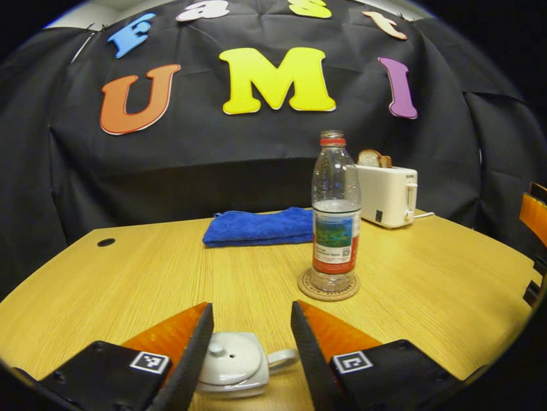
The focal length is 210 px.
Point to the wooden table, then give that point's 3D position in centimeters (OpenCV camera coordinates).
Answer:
(132, 289), at (-20.4, 13.7, 23.3)

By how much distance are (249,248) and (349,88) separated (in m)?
0.617

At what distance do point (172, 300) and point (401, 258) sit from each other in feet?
1.206

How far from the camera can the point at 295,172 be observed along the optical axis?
0.592 metres

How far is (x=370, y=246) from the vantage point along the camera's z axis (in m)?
0.367

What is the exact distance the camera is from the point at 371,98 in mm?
552

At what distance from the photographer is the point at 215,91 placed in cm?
52.3

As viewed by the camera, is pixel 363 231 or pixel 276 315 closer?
pixel 276 315

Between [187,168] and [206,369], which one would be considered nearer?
[206,369]

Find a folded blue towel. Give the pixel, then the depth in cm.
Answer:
(261, 227), 43.7 cm

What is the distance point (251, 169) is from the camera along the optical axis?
1.878ft

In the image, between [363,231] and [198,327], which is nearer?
[198,327]

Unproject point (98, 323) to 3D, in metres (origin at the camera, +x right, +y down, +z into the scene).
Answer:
(-0.208, 0.158, 0.146)

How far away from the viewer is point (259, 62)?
1.673 ft

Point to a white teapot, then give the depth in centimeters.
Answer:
(231, 368), 7.8 centimeters

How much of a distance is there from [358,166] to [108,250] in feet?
2.159

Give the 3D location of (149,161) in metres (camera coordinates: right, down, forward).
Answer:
(-0.355, -0.153, 0.521)

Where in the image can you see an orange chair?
(540, 220)

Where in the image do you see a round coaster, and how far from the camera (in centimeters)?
(328,287), 23.9 centimeters

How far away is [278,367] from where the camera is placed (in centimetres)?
11.4

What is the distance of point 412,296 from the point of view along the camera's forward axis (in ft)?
0.675

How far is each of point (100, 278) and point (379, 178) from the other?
1.988 feet

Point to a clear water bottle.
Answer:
(335, 210)
